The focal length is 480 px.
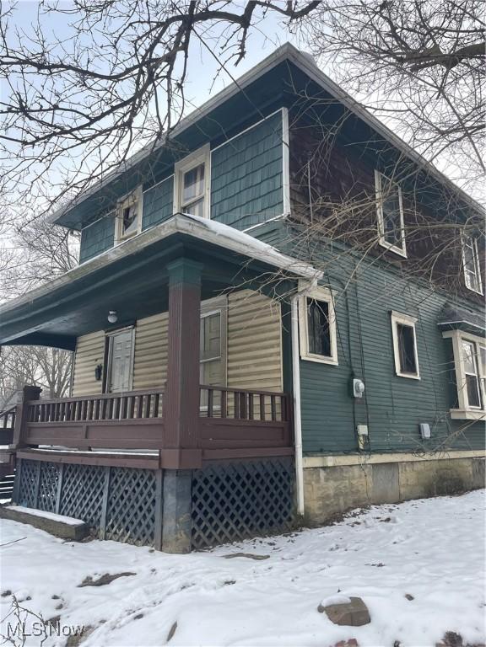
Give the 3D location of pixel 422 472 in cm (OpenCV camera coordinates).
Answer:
(365, 303, 974)

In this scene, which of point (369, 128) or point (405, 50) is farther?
point (369, 128)

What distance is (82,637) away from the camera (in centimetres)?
358

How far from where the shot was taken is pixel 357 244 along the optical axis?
4.97 meters

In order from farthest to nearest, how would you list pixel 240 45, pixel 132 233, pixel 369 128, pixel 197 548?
pixel 132 233, pixel 369 128, pixel 197 548, pixel 240 45

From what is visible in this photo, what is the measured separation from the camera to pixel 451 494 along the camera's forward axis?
10250 millimetres

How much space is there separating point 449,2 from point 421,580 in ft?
18.1

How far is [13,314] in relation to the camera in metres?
8.86

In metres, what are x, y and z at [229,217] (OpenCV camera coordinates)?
(-0.25, -1.91, 8.63)

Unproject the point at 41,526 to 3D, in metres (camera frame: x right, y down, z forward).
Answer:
(-2.86, 2.89, 6.79)

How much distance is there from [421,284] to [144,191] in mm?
6604

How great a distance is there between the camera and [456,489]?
34.7 ft

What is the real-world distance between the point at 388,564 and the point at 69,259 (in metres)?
21.0

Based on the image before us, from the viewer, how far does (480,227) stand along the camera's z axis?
582 centimetres

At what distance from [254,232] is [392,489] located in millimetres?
5327

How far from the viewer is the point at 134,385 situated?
996 centimetres

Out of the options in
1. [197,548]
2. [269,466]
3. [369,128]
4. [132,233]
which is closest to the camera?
[197,548]

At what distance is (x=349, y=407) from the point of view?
26.7 feet

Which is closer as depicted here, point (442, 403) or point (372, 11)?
point (372, 11)

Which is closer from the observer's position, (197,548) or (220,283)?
(197,548)

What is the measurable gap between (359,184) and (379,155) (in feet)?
2.32

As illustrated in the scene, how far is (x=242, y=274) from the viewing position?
661 cm

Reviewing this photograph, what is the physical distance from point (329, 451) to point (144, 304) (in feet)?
13.1
